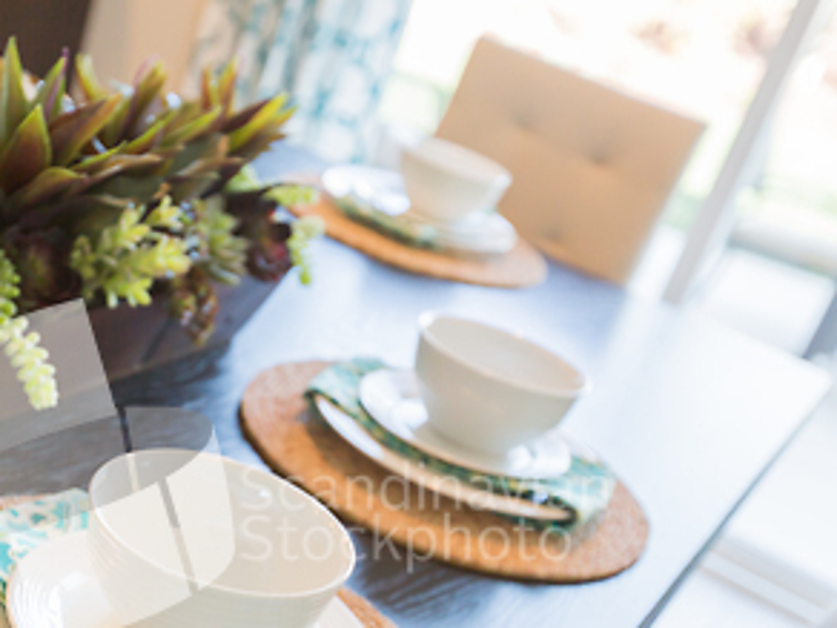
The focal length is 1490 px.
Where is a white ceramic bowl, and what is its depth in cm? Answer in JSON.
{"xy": [213, 557], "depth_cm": 88.1}
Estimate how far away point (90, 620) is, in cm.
88.1
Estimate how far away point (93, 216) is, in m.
1.146
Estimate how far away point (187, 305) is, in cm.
126.5
